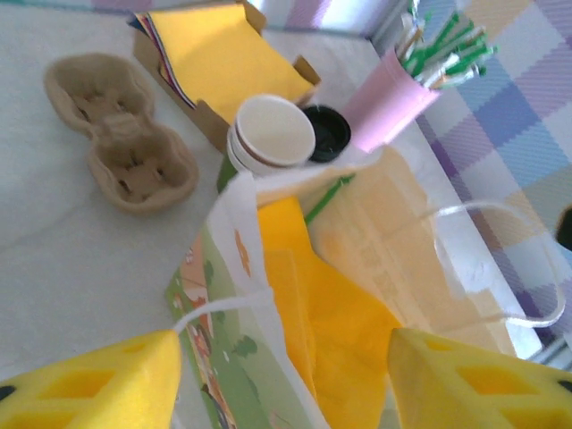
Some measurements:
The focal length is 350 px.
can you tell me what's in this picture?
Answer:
a yellow two-fingered gripper is over an open paper bag with something yellow-orange inside, near some stacked cups, a cardboard cup carrier and a pink holder full of green and white sticks.
Would you say the thin white handle @ 222,305 or the black round lid @ 326,132 is farther from the camera? Answer in a sentence.
Answer:
The more distant is the black round lid.
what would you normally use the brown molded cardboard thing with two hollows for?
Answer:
it's normally used for carrying two drink cups without spilling them.
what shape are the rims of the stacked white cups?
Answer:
round
